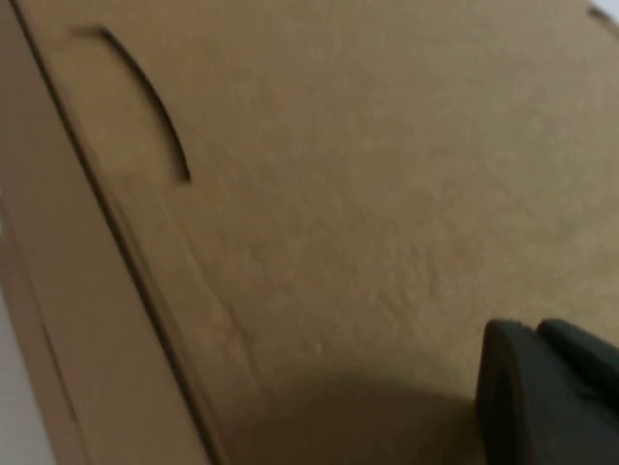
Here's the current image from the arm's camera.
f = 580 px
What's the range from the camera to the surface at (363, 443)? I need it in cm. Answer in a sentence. Relative to the camera, the surface at (363, 443) sits at a depth of 11.3 centimetres.
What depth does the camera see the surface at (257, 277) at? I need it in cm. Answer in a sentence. From where the picture was taken, the surface at (257, 277) is about 13.0 centimetres away.
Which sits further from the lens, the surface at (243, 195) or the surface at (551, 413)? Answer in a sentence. Comparing the surface at (551, 413) with the surface at (243, 195), the object at greater depth is the surface at (243, 195).
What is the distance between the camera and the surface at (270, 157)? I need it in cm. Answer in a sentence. Along the camera's viewing axis, the surface at (270, 157) is 15.3 centimetres out.
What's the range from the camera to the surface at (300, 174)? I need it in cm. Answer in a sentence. The distance between the lens and the surface at (300, 174) is 15.1 centimetres.
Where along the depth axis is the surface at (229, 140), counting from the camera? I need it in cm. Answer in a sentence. From the lens, the surface at (229, 140) is about 15.4 centimetres away.
